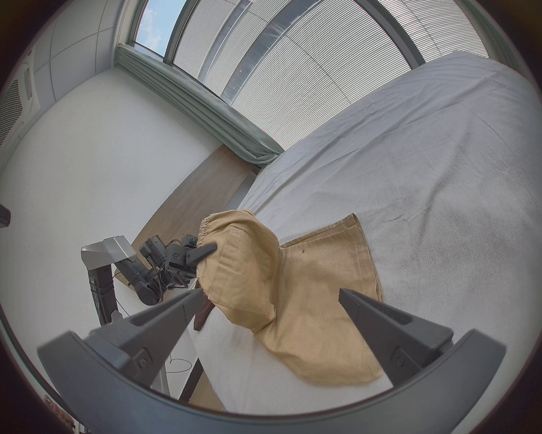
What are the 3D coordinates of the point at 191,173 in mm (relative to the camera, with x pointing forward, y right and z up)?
(1100, -658, 363)

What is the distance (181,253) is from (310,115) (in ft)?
4.197

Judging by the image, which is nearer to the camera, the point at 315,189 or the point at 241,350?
the point at 241,350

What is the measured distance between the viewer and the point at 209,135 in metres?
1.300

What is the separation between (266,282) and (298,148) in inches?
37.17

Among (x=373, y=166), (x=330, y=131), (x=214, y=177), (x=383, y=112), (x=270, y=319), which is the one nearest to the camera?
(x=270, y=319)

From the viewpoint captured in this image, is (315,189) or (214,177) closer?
(315,189)

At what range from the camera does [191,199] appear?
3.437ft

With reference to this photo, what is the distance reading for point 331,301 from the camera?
20.7cm

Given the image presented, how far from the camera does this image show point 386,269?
0.552 ft

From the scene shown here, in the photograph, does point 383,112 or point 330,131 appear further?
point 330,131

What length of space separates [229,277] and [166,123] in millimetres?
1603

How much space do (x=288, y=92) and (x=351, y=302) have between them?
1335 millimetres

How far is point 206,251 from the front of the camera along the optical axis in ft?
0.752

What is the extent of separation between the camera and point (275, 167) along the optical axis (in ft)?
3.639

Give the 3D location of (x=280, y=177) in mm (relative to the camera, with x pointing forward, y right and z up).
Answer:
(821, 59, 227)

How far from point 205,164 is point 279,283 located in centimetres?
123.1

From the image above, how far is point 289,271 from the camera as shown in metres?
0.315

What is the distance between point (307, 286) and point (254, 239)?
139 mm

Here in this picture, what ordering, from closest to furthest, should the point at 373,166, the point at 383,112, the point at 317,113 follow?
the point at 373,166 → the point at 383,112 → the point at 317,113

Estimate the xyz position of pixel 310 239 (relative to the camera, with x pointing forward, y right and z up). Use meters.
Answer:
(0.334, 0.093, -0.051)

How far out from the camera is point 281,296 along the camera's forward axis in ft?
0.922

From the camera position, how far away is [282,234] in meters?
0.441
